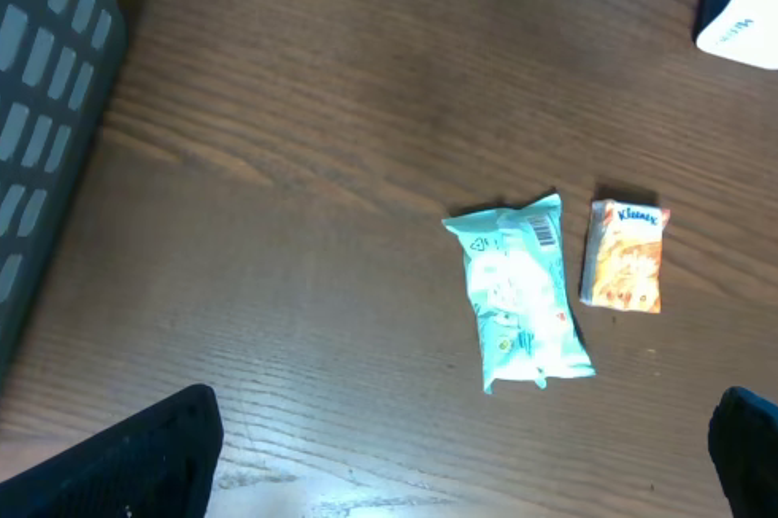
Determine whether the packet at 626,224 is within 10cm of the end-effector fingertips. No
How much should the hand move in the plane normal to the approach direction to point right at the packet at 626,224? Right: 11.0cm; down: 7.6cm
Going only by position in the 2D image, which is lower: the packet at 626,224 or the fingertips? The fingertips
